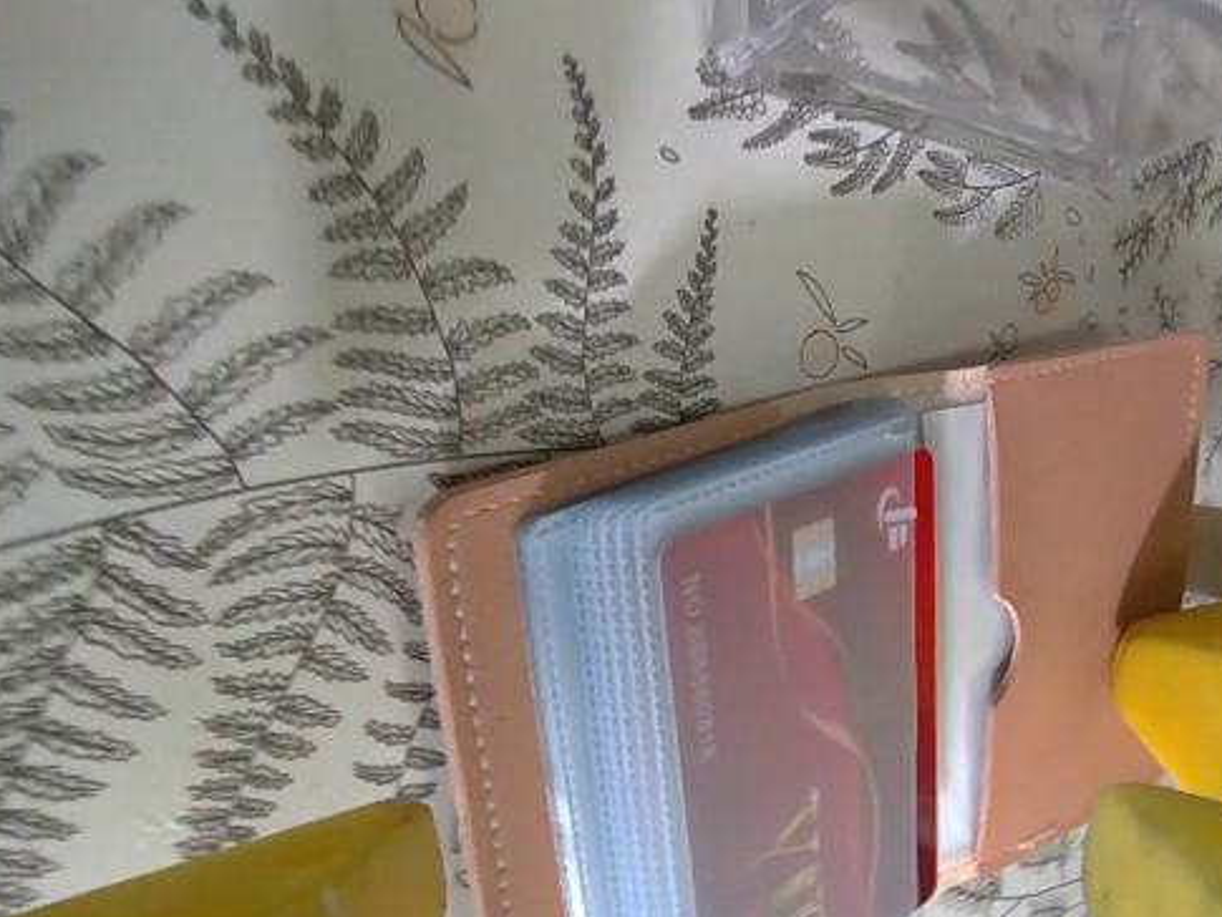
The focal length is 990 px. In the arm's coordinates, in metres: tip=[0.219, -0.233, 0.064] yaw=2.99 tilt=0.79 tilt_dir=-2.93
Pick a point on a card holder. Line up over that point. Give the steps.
Card holder: at (1092, 429)
Spot straight below the gripper: (527, 706)
Error right in the image ~ 0.112 m
Error up in the image ~ 0.024 m
Image right, in the arm's axes = (cos(yaw), sin(yaw)) = (cos(2.99), sin(2.99)) = (-0.989, 0.151)
Image up, in the arm's axes = (-sin(yaw), cos(yaw)) = (-0.151, -0.989)
Move = error right * image right + error up * image up = 0.112 * (-0.989, 0.151) + 0.024 * (-0.151, -0.989) = (-0.114, -0.007) m
Goal = tip + move = (0.219, -0.233) + (-0.114, -0.007) = (0.105, -0.240) m
Distance to move = sqrt((-0.114)**2 + (-0.007)**2) = 0.114 m
Lined up before the move (within 0.02 m)? 0.114 >= 0.02, so no
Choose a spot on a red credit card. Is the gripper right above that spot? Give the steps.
Red credit card: at (794, 608)
Spot straight below the gripper: (527, 706)
Error right in the image ~ 0.035 m
Error up in the image ~ 0.007 m
Image right, in the arm's axes = (cos(yaw), sin(yaw)) = (cos(2.99), sin(2.99)) = (-0.989, 0.151)
Image up, in the arm's axes = (-sin(yaw), cos(yaw)) = (-0.151, -0.989)
Move = error right * image right + error up * image up = 0.035 * (-0.989, 0.151) + 0.007 * (-0.151, -0.989) = (-0.036, -0.002) m
Goal = tip + move = (0.219, -0.233) + (-0.036, -0.002) = (0.183, -0.235) m
Distance to move = sqrt((-0.036)**2 + (-0.002)**2) = 0.036 m
Lined up (within 0.02 m)? 0.036 >= 0.02, so no
